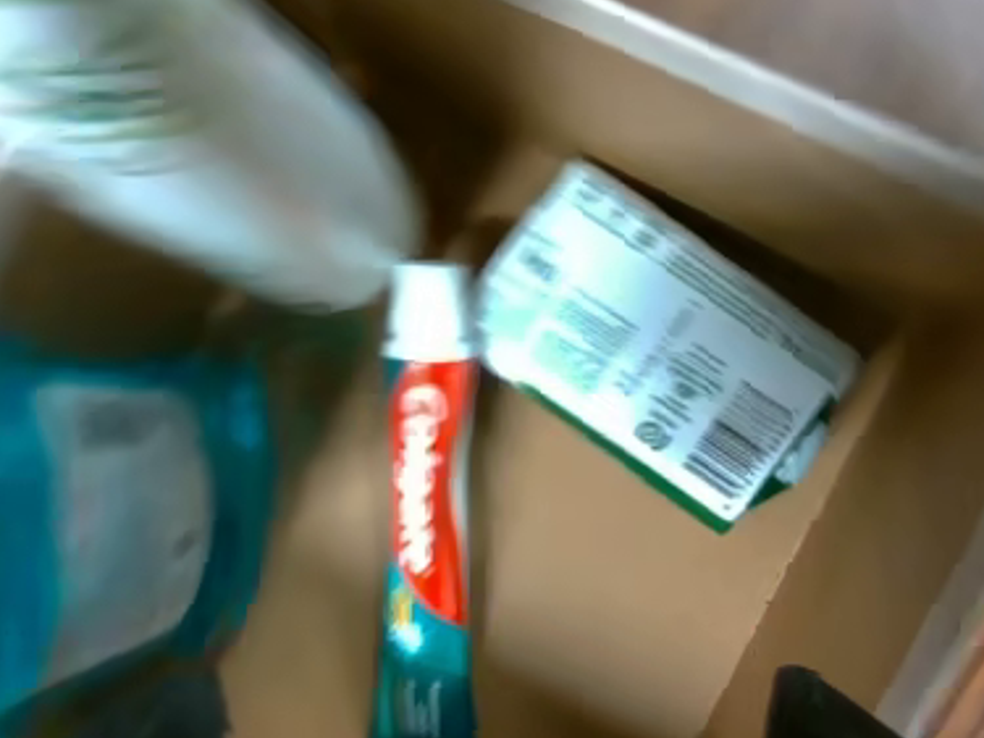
If a visual-servo error is the white-green packet at (670,363)'s pixel position minus the red-and-teal toothpaste tube's, does the x part of that error point right or left?
right

In top-left-origin pixel coordinates, is the y of the white-green packet at (670,363) minus the y of the red-and-teal toothpaste tube negative or positive?
negative

If I exchange the positions of the red-and-teal toothpaste tube and the white-green packet at (670,363), which way does the white-green packet at (670,363) travel in this photo, left or right?
left

